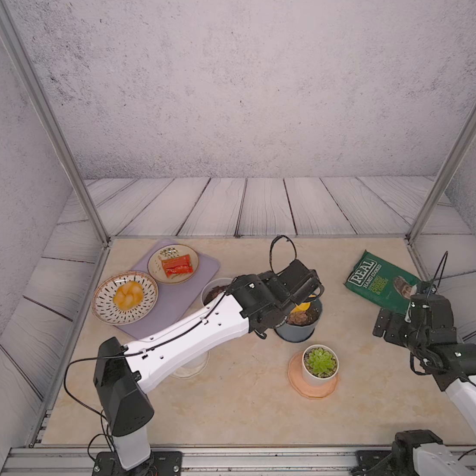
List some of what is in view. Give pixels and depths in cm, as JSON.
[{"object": "green chips bag", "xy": [384, 284], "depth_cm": 105.1}, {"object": "yellow dumplings", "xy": [127, 295], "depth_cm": 102.1}, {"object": "white black striped plate", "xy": [105, 308], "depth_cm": 102.0}, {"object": "left frame post", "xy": [94, 215], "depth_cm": 116.4}, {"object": "beige plate with leaf pattern", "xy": [157, 272], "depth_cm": 111.7}, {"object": "small white pot green succulent", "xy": [320, 362], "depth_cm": 79.9}]
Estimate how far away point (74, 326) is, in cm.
105.2
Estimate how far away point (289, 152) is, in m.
1.01
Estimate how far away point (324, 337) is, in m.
0.96
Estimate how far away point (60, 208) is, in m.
1.00
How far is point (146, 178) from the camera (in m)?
1.08
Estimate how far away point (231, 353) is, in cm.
93.5
